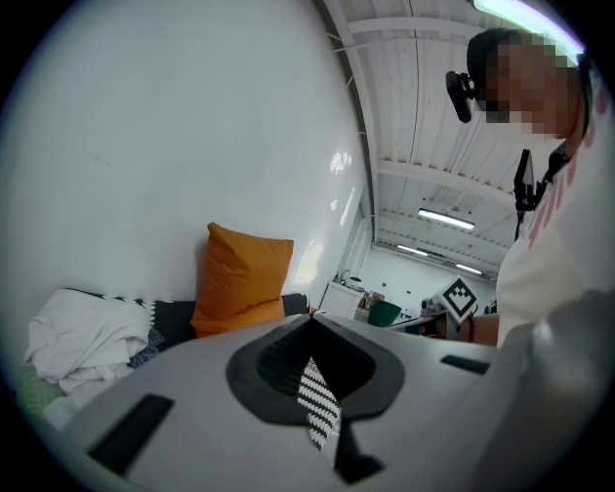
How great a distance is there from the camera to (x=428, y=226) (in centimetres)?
281.7

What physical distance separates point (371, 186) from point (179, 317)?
117.31 inches

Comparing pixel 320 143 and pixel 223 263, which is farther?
pixel 320 143

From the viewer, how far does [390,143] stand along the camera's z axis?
1555 millimetres

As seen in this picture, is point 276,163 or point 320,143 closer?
point 276,163

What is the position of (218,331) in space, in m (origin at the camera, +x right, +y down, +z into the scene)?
(-0.293, 0.282, 0.403)

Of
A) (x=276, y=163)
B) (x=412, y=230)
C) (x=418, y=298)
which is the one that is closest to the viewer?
(x=276, y=163)

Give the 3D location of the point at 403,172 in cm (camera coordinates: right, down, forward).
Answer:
(136.1, -104.2, 173.9)

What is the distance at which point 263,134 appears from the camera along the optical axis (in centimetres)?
50.5

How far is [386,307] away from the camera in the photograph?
248.4 centimetres

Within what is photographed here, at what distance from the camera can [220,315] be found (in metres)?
0.429

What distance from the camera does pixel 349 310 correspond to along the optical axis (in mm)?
1622

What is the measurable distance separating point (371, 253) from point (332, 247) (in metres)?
3.741

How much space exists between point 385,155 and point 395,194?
0.923 metres

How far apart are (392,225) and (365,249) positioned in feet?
3.320

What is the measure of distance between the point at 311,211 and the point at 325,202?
220 millimetres

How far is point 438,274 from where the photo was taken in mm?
3697

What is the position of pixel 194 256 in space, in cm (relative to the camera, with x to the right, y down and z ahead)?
(-37.9, 3.5, 42.5)

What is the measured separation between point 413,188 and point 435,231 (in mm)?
1543

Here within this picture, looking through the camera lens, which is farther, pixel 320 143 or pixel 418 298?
pixel 418 298

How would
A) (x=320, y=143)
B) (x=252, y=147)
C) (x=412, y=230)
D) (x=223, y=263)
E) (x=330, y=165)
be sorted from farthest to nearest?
(x=412, y=230) → (x=330, y=165) → (x=320, y=143) → (x=252, y=147) → (x=223, y=263)

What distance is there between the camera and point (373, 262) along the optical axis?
15.306 ft

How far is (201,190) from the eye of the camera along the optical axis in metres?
0.390
